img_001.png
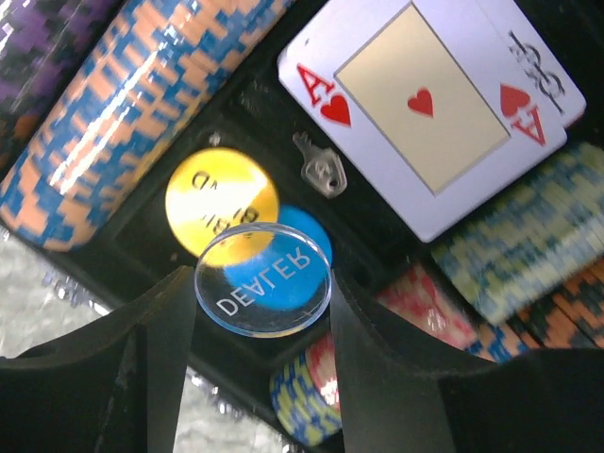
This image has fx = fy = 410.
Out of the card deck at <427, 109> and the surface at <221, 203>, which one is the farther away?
The surface at <221, 203>.
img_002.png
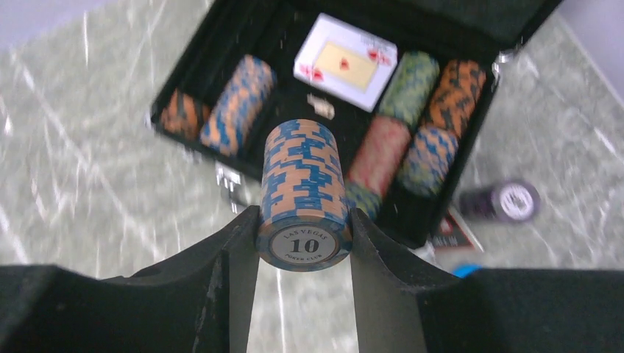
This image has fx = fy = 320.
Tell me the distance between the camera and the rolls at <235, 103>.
30.0 centimeters.
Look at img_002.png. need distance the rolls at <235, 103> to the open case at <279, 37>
10.5 centimeters.
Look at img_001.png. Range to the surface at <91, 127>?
13.1 centimeters.
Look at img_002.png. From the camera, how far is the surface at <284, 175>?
14.1 centimeters.
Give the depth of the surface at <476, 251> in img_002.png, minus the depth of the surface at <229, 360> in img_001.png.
13.0 centimeters.
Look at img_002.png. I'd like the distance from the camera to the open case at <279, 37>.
35.0 centimeters.
